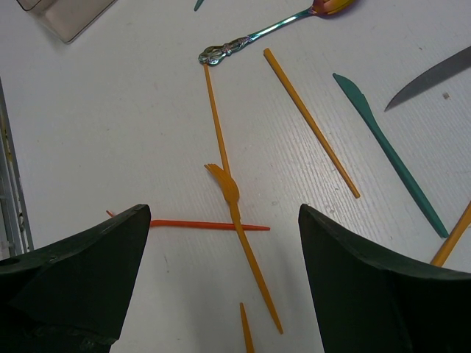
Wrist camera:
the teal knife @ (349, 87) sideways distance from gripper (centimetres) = 12.2 to the right
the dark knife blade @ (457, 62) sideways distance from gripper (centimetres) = 22.1 to the right
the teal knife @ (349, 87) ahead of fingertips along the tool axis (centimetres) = 18.1
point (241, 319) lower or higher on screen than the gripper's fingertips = lower
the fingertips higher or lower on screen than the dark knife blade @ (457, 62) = lower
